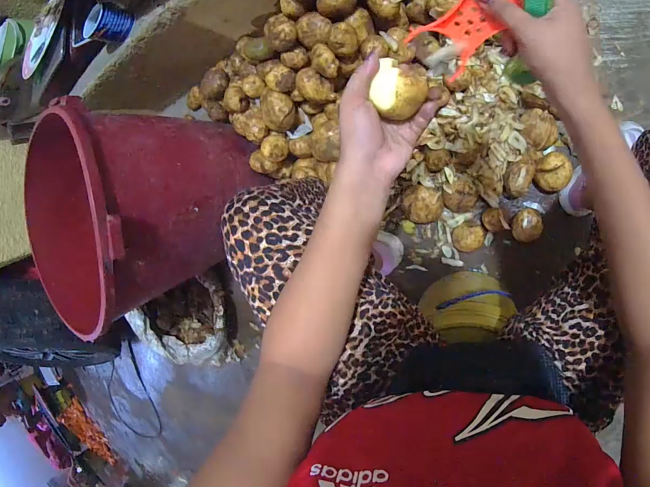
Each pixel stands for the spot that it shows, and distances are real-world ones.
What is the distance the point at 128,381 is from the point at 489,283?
1714mm

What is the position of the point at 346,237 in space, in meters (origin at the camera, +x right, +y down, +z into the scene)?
(0.019, -0.005, 0.298)

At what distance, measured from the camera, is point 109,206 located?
15.91 inches

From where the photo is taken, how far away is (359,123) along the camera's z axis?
0.277 meters

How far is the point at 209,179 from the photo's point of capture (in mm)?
616

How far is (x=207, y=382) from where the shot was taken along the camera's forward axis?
45.71 inches

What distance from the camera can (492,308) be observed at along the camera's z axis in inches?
18.61

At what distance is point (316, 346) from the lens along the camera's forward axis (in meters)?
0.305

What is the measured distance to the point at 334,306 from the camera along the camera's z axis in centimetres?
30.9

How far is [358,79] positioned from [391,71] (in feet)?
0.102

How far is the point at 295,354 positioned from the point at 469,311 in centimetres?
30.5

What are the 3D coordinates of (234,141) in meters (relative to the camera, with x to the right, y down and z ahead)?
(-0.216, -0.239, 0.748)

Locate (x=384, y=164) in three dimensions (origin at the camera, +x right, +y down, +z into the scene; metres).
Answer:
(0.053, -0.071, 0.292)

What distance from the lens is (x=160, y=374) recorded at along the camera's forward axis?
129.2 cm

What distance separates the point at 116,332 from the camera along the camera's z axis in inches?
45.69
